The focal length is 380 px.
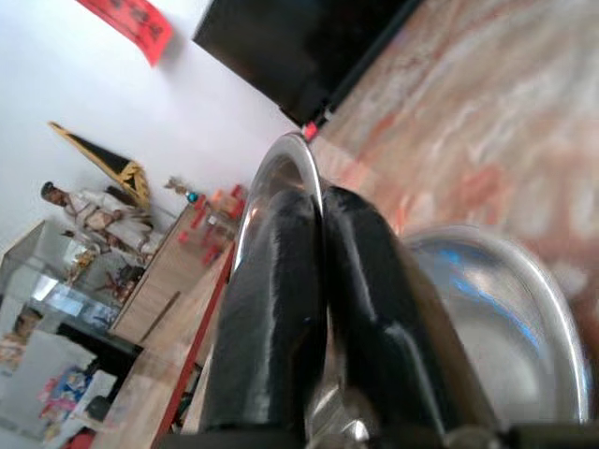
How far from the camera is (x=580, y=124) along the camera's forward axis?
227 millimetres

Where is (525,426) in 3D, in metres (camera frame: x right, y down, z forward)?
(0.034, 0.030, 0.056)

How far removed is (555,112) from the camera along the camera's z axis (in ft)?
0.836

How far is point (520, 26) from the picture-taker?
1.186ft

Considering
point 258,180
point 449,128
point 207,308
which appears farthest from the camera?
point 207,308

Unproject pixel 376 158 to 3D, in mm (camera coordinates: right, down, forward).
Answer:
(98, -80, 479)

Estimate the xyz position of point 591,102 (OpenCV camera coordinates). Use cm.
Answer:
(17.9, -7.3, 23.1)

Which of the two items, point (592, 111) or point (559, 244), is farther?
point (592, 111)

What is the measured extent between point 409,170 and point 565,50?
152mm

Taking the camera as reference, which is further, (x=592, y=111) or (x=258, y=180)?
(x=592, y=111)

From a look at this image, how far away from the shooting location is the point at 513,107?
0.969 feet

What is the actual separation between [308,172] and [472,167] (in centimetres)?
22.8

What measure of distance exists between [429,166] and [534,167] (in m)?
0.116

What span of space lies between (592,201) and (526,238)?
1.40 inches

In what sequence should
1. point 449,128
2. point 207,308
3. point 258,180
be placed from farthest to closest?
point 207,308, point 449,128, point 258,180

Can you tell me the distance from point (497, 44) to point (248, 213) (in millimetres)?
348

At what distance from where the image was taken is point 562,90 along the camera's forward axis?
0.262m

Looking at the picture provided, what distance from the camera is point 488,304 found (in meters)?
0.180

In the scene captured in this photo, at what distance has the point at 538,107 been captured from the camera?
27.2 cm

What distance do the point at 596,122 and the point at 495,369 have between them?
16.0 centimetres

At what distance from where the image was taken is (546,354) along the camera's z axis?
14.1cm

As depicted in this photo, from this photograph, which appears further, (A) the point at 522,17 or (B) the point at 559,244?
(A) the point at 522,17

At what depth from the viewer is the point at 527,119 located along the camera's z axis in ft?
0.898
